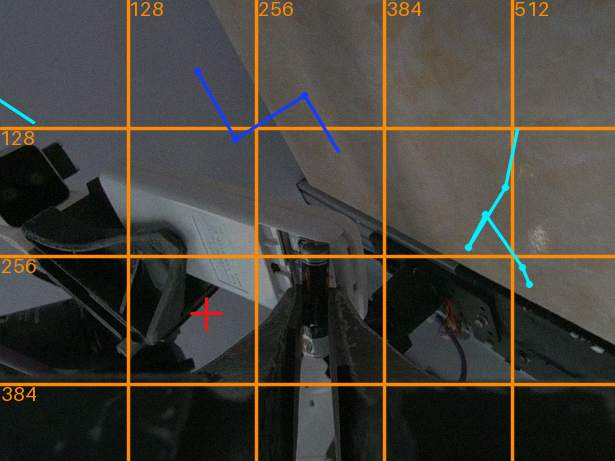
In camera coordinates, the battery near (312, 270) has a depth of 5.4 in.
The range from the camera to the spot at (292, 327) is 4.0 in.
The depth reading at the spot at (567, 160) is 8.7 in.
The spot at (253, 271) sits 6.6 in from the camera.
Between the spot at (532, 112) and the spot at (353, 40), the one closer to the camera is the spot at (532, 112).
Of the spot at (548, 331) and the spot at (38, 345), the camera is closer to the spot at (38, 345).
